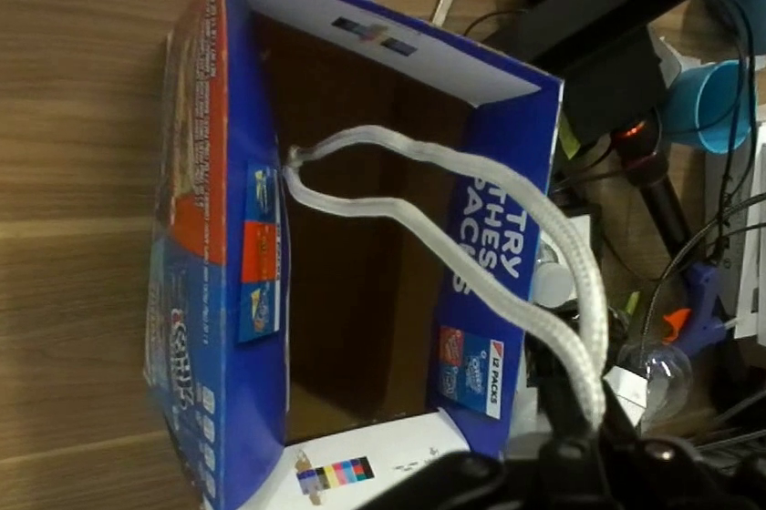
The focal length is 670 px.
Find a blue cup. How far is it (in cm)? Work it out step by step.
Pixel: (705, 92)
Edges: (701, 149), (712, 64)
Size in the image = √((712 - 701)² + (149 - 64)²) = 86 px
Actual size ≈ 7.0 cm
Distance from the camera = focal length × actual size / size in the image = 670 × 7.0 / 86 = 54.5 cm
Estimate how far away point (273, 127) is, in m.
0.320
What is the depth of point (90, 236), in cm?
45.6
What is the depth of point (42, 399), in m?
0.471
